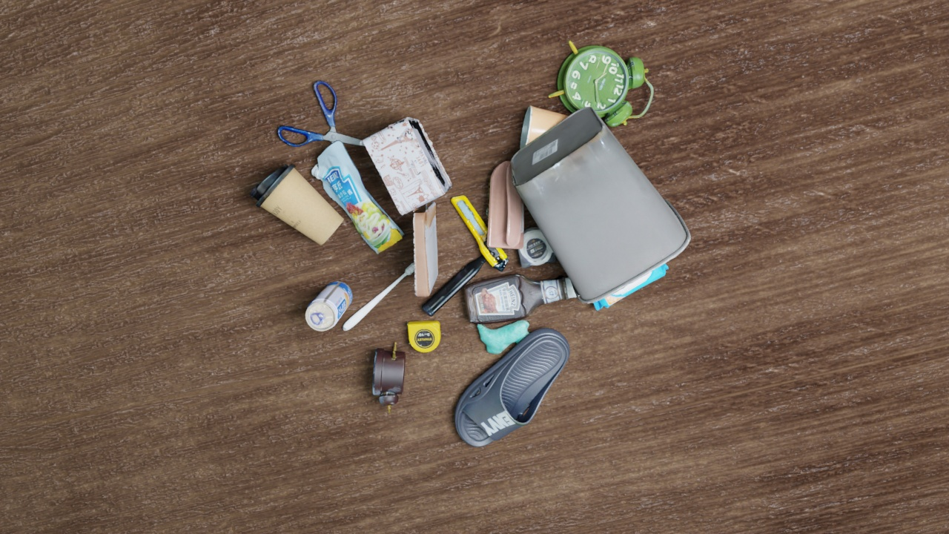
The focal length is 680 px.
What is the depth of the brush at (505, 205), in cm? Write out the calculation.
Opposite edges: (508, 161), (504, 249)
Physical span across the line of sight ~ 14.5 cm
Apparent span = sqrt((508 - 504)**2 + (249 - 161)**2) = 88 px
Distance from the camera = focal length * physical span / apparent span = 680 * 14.5 / 88 = 112.0 cm
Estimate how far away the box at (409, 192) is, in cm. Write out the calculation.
Opposite edges: (372, 134), (428, 296)
Physical span across the line of sight ~ 27.5 cm
Apparent span = sqrt((428 - 372)**2 + (296 - 134)**2) = 171 px
Distance from the camera = focal length * physical span / apparent span = 680 * 27.5 / 171 = 109.4 cm
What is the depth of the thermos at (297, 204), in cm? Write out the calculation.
Opposite edges: (266, 177), (327, 240)
Physical span across the line of sight ~ 14.7 cm
Apparent span = sqrt((327 - 266)**2 + (240 - 177)**2) = 88 px
Distance from the camera = focal length * physical span / apparent span = 680 * 14.7 / 88 = 113.6 cm
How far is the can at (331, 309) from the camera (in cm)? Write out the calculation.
Opposite edges: (348, 286), (309, 327)
Physical span across the line of sight ~ 9.5 cm
Apparent span = sqrt((348 - 309)**2 + (327 - 286)**2) = 57 px
Distance from the camera = focal length * physical span / apparent span = 680 * 9.5 / 57 = 113.3 cm
